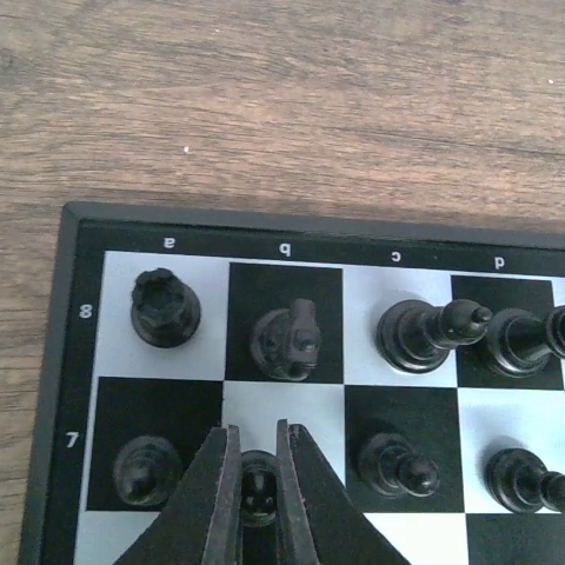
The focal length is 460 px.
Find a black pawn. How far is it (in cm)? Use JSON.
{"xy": [254, 487], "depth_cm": 9.7}
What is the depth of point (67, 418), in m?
0.113
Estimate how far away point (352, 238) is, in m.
0.131
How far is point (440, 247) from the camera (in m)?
0.133
